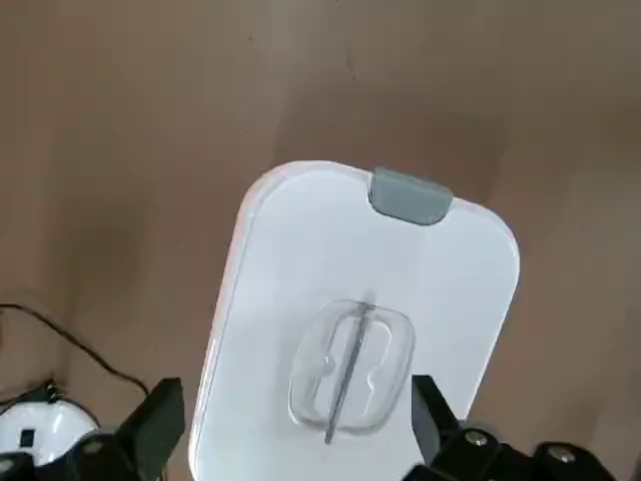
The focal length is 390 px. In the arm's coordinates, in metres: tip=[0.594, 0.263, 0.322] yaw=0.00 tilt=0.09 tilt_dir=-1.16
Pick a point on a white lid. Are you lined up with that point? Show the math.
White lid: pixel (310, 251)
Spot straight below the gripper: (304, 272)
Gap right in the picture: about 0.005 m
Gap up in the picture: about 0.017 m
Picture right, in the arm's axes = (cos(yaw), sin(yaw)) = (cos(0.00), sin(0.00)) = (1.000, 0.000)
Picture up, in the arm's axes = (-sin(yaw), cos(yaw)) = (0.000, 1.000)
Move = gap right * picture right + gap up * picture up = 0.005 * (1.000, 0.000) + 0.017 * (0.000, 1.000) = (0.005, 0.017) m
Target = tip + move = (0.594, 0.263) + (0.005, 0.017) = (0.599, 0.280) m
Distance to move = sqrt(0.005^2 + 0.017^2) = 0.018 m
Lined up (within 0.02 m)? 0.018 < 0.02, so yes
